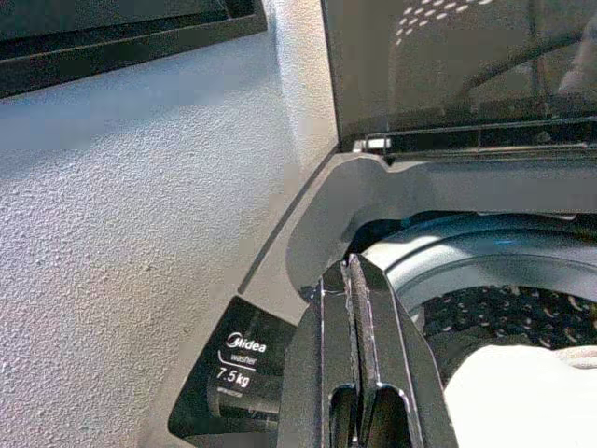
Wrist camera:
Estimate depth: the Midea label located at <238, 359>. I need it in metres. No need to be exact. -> approx. 0.25 metres
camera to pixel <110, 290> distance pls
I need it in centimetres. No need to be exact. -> approx. 36 centimetres
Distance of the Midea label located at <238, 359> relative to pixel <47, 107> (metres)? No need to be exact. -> approx. 0.25 metres
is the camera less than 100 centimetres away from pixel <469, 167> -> yep
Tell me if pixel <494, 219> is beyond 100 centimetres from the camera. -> nope
